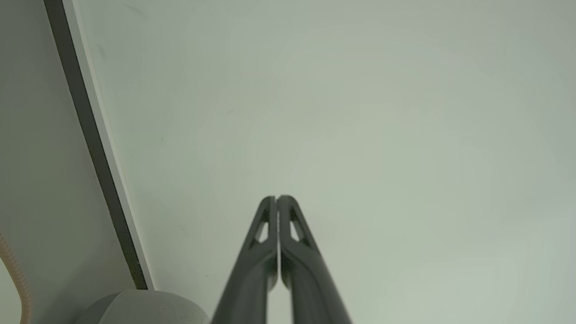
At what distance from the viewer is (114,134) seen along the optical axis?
686 mm

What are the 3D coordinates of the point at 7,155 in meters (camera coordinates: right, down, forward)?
(-0.513, -0.015, 0.476)

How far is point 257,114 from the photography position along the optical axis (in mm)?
673

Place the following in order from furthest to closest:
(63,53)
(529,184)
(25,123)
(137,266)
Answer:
(137,266) > (529,184) > (63,53) > (25,123)

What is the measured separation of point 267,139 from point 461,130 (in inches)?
18.49

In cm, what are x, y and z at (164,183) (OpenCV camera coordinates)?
(-33.3, 5.8, 74.5)

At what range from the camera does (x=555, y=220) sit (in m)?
0.809

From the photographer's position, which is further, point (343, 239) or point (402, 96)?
point (343, 239)

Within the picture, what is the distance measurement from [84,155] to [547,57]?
110.1 cm

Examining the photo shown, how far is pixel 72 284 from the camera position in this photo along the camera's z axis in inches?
24.63

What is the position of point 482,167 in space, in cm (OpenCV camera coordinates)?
(50.0, 1.6, 74.7)

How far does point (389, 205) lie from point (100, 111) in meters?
0.774

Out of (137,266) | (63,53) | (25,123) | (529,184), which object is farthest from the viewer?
(137,266)

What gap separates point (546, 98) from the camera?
678 millimetres

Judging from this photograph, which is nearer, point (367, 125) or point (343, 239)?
point (367, 125)

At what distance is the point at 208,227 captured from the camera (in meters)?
0.808

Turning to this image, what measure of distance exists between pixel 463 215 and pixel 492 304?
423mm

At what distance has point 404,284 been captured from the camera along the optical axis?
911 millimetres

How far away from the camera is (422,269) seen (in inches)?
34.80

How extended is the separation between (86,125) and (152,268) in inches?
19.20

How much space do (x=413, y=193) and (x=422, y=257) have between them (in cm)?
23.5

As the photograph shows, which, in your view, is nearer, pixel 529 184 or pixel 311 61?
pixel 311 61

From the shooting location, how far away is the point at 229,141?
70.0 cm
